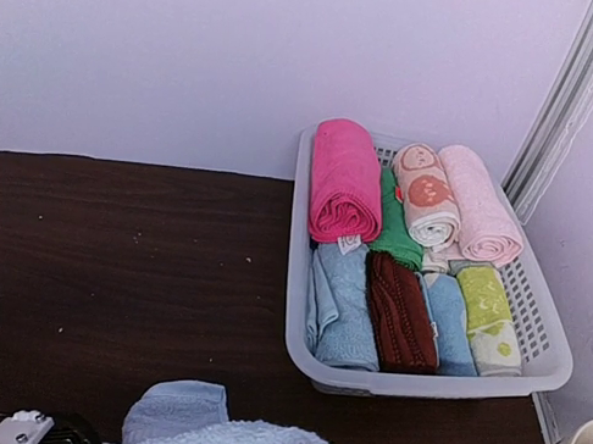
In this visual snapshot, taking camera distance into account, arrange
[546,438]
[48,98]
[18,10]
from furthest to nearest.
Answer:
[48,98] → [18,10] → [546,438]

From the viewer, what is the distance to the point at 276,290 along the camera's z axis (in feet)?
1.477

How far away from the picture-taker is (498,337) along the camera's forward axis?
357mm

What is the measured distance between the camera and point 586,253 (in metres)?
0.423

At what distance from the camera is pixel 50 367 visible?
13.07 inches

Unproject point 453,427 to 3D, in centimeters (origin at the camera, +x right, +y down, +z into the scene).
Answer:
(15.4, 20.4, 35.4)

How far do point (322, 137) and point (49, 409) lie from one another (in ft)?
1.322

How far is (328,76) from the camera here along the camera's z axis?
1.615 ft

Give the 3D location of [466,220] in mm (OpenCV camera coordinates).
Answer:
(182, -3, 419)

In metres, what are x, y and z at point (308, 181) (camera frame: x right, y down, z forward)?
(0.012, -0.043, 0.431)

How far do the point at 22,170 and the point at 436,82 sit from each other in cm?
59.7

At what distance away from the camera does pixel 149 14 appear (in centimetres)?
43.6

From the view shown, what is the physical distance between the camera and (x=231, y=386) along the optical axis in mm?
359

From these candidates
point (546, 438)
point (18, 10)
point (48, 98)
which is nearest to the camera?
point (546, 438)

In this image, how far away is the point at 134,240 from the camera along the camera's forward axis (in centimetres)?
46.8

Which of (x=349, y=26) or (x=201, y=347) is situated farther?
(x=349, y=26)

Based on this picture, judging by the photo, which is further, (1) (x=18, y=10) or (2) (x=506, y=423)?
(1) (x=18, y=10)

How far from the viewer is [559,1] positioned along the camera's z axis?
39.5 cm

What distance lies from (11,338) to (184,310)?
7.53 inches

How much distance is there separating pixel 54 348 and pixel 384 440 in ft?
1.086

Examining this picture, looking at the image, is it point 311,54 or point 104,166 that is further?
point 104,166

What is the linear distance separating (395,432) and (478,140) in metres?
0.407

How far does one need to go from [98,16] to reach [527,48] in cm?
54.4
